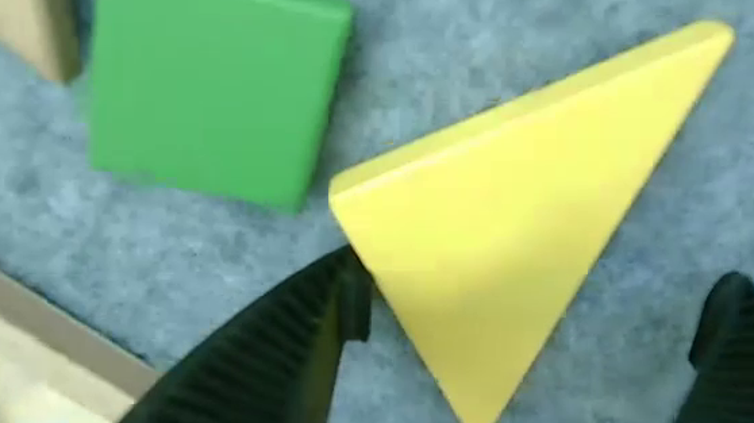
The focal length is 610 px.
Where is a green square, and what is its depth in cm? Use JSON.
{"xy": [218, 60], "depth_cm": 8.5}
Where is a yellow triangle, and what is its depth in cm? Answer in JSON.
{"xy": [479, 225], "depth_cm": 10.0}
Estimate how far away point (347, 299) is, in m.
0.10
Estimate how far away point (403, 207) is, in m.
0.10
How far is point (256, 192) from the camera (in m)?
0.10
